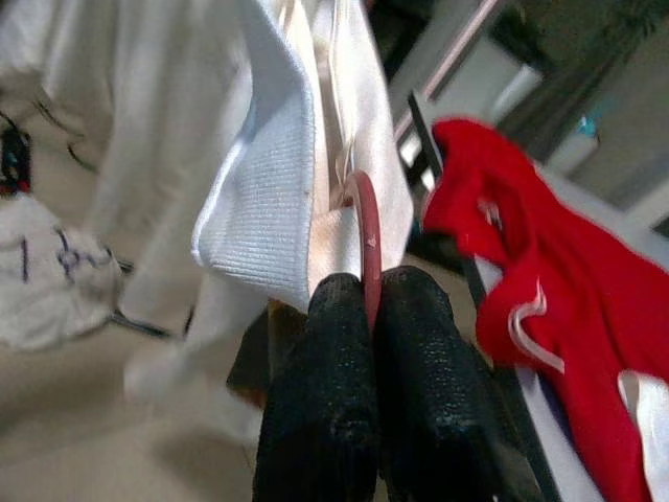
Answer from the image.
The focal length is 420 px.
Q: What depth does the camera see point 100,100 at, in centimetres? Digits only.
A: 55.7
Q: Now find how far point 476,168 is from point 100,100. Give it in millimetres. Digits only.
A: 488
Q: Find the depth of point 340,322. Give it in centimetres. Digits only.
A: 6.8
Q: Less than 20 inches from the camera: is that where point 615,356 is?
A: yes
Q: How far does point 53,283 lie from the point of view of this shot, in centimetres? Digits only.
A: 91.2
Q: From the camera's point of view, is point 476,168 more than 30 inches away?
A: no
